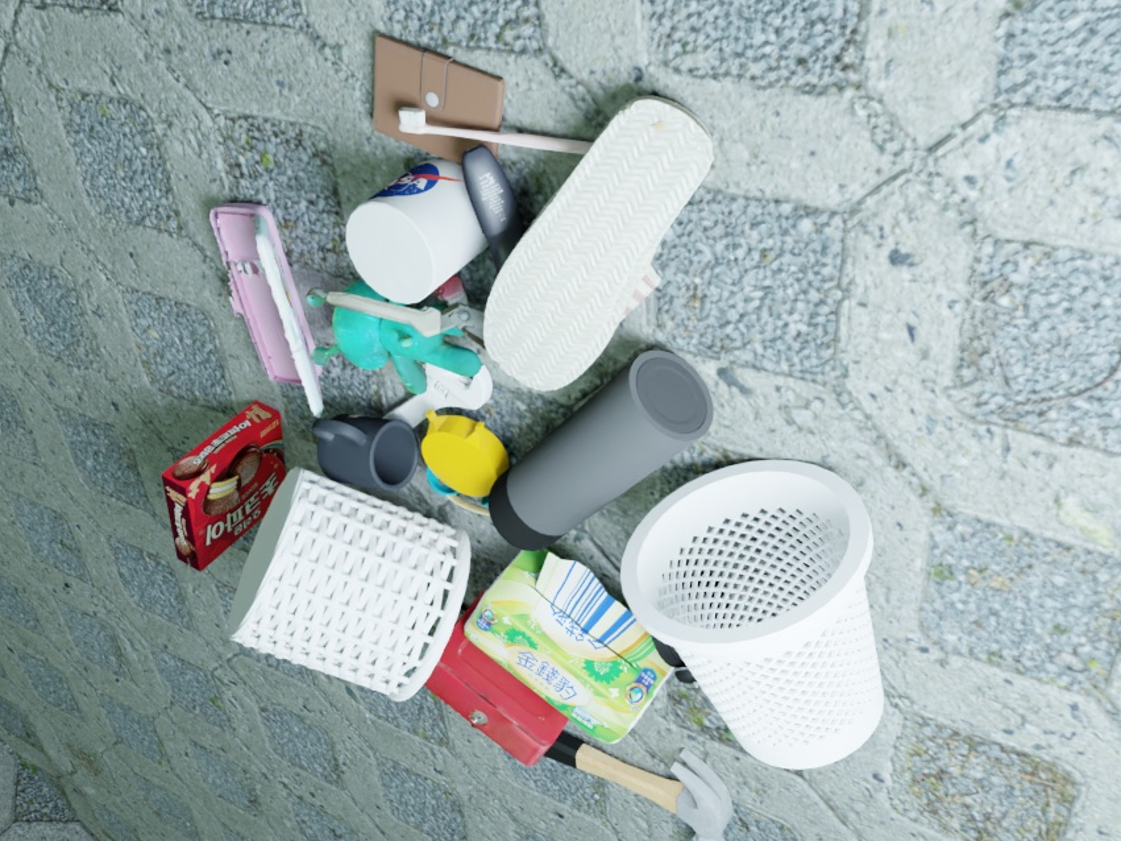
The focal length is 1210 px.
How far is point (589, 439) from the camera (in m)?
1.019
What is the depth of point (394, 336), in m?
1.085
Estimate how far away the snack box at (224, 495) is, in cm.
137.2
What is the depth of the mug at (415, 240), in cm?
102.6
